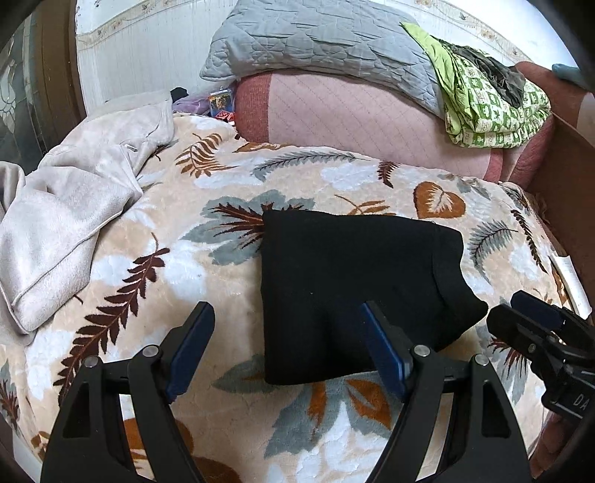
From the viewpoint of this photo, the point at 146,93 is 48.7 centimetres away.
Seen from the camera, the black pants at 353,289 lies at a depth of 16.8 centimetres.
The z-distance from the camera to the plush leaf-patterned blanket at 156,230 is 26.1 centimetres.
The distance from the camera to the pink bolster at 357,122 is 45.7 centimetres.
